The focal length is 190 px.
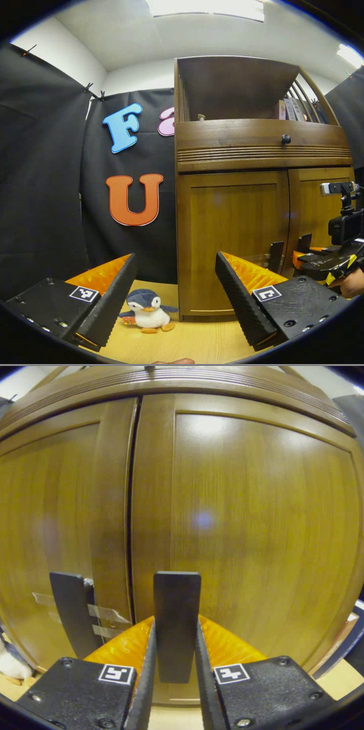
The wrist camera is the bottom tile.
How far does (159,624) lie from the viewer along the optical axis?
114mm

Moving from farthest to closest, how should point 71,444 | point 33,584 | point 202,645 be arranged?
point 33,584 → point 71,444 → point 202,645

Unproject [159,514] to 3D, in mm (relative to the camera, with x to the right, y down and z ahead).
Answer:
(-17, -29, 134)

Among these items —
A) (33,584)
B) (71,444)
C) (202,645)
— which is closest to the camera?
(202,645)

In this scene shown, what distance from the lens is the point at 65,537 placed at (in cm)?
13.9

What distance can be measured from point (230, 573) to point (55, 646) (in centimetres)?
25.8

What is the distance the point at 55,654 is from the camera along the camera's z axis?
0.18 meters

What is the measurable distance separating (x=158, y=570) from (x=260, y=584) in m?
0.09

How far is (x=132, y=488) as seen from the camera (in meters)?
0.13

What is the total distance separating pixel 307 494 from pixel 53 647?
375 millimetres

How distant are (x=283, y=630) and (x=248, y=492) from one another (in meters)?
0.17

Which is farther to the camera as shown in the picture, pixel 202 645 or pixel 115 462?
pixel 115 462

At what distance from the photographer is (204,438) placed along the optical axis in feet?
0.40

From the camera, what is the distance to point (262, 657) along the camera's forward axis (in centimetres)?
7.5

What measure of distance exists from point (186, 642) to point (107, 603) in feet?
0.27

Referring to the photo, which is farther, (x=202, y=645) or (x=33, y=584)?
(x=33, y=584)

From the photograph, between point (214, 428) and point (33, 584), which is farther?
point (33, 584)

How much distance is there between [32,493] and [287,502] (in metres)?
0.24

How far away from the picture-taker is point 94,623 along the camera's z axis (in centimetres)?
14.6

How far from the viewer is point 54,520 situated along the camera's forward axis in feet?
0.44

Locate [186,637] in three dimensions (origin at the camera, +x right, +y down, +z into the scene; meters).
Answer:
(0.004, 0.074, 0.116)

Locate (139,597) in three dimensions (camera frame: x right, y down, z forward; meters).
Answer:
(-0.036, 0.048, 0.146)

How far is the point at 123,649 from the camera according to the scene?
0.09 meters
